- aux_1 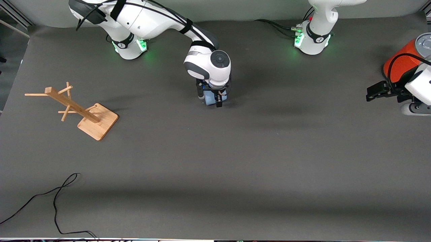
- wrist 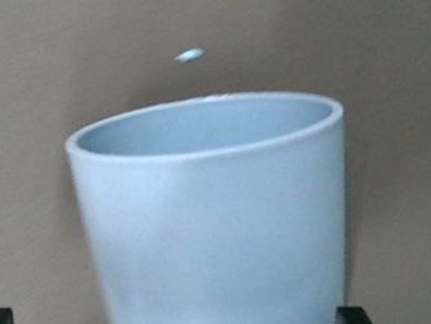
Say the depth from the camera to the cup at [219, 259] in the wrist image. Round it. 15 cm
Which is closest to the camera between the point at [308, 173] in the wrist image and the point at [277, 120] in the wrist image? the point at [308, 173] in the wrist image
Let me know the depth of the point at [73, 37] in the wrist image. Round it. 19 cm
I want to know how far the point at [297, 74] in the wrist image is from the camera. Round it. 20 cm
